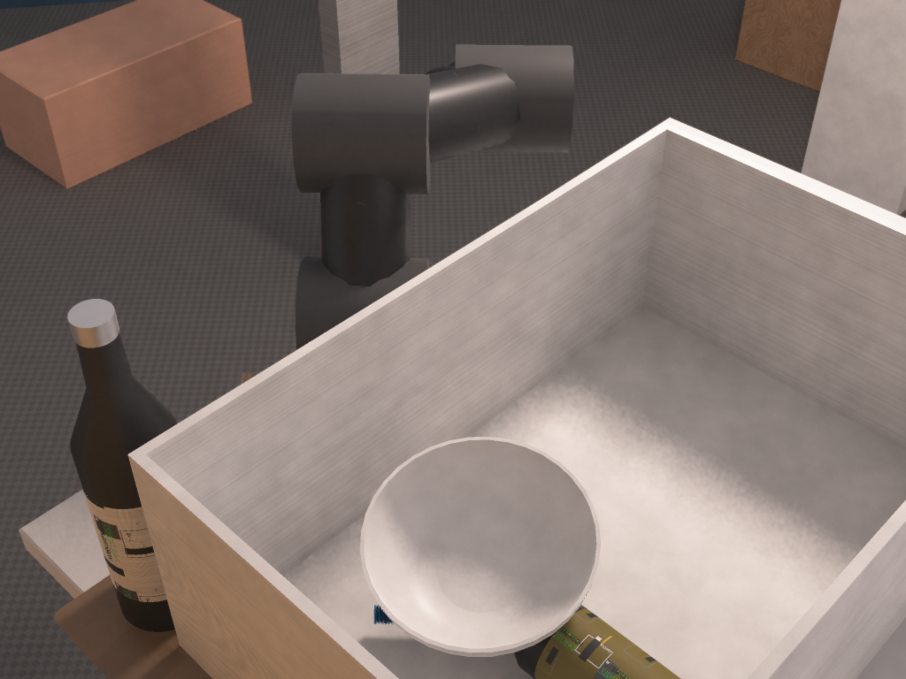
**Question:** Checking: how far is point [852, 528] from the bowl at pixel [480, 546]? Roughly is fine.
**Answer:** 34 centimeters

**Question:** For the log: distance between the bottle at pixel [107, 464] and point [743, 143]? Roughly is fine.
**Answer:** 247 centimeters

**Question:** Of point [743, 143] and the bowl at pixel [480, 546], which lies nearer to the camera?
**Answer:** The bowl at pixel [480, 546]

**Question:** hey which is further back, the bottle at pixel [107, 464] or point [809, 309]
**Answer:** Point [809, 309]

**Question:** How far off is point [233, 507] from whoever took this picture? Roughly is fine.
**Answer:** 86 centimeters

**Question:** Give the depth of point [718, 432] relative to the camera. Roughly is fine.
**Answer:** 108 centimeters

